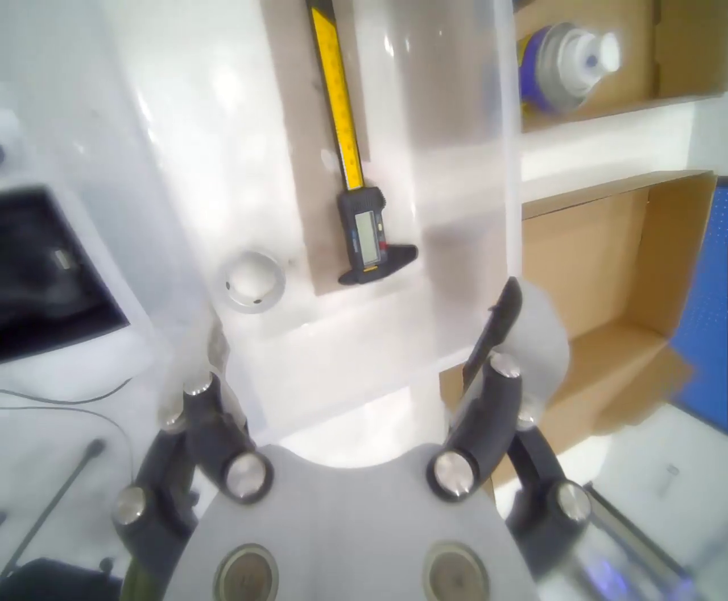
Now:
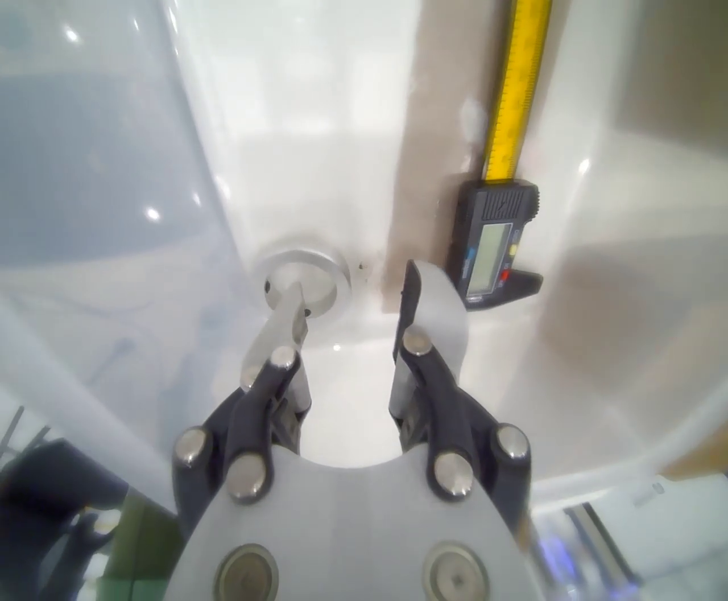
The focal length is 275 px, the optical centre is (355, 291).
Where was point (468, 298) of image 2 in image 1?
[365, 267]
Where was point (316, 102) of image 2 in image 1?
[239, 164]
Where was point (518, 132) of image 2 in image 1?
[356, 160]
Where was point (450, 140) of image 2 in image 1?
[322, 173]
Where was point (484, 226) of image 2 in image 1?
[356, 216]
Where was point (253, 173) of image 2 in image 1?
[207, 209]
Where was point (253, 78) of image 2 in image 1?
[200, 156]
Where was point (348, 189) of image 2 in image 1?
[268, 210]
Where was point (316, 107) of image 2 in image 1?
[239, 167]
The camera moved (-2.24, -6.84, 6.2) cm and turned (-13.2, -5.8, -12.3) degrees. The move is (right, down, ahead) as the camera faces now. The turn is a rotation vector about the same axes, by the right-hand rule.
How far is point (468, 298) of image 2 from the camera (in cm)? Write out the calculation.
Same point in image 1: (365, 267)
Lens distortion: small
Corrected for the turn = (365, 267) rotated by (13.2, 5.8, 12.3) degrees = (406, 207)
Parallax in y = 207 - 298 = -91 px
Pixels from centre = 207 - 291 = -84 px
Depth = (focal length * move down - pixels from centre * move ahead) / parallax = (275 * (-6.84) - (-84) * 6.2) / (-91) = (-1881 - (-520.8)) / (-91) = -1360.2 / (-91) = 14.9 cm
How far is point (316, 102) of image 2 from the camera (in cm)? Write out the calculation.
Same point in image 1: (239, 164)
Lens distortion: small
Corrected for the turn = (239, 164) rotated by (13.2, 5.8, 12.3) degrees = (295, 60)
Parallax in y = 60 - 102 = -42 px
Pixels from centre = 60 - 291 = -231 px
Depth = (focal length * move down - pixels from centre * move ahead) / parallax = (275 * (-6.84) - (-231) * 6.2) / (-42) = (-1881 - (-1432.2)) / (-42) = -448.8 / (-42) = 10.7 cm
